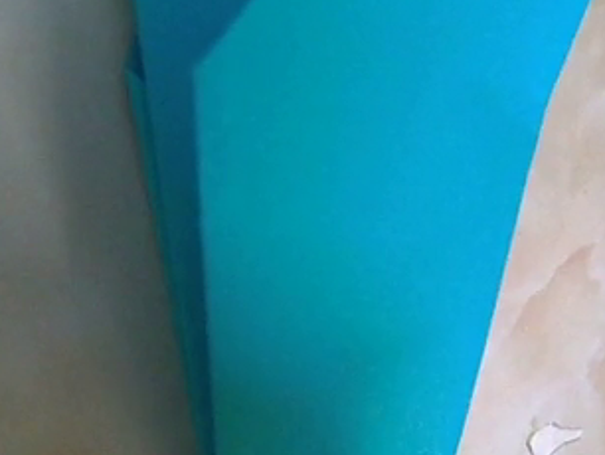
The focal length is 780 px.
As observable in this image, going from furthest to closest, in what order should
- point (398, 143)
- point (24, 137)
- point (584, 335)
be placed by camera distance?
point (584, 335) → point (398, 143) → point (24, 137)

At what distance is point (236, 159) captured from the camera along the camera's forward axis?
6.6 centimetres

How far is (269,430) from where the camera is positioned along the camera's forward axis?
7.4 centimetres

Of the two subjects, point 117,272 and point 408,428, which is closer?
point 117,272

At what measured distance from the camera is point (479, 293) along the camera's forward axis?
0.089 metres

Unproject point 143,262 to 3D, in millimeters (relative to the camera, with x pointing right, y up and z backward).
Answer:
(-13, -3, -64)

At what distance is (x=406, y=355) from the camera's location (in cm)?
8.4

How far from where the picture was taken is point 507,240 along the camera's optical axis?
90mm

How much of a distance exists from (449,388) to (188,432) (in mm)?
34

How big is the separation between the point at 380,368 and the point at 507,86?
0.033 metres

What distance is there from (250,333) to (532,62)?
0.144 ft

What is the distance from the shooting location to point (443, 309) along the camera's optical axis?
0.281 feet

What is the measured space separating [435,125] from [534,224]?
0.094 feet

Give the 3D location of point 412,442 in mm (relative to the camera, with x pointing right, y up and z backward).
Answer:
(13, -25, -87)

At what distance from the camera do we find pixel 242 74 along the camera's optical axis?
0.065m

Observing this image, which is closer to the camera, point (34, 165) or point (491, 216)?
point (34, 165)

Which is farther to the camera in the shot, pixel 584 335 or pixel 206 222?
pixel 584 335

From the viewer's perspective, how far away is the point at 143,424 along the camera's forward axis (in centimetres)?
6.7

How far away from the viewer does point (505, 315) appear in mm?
100

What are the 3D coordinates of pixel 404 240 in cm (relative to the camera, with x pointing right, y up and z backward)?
(1.0, -0.1, -8.0)

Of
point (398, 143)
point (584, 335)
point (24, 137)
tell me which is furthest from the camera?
point (584, 335)
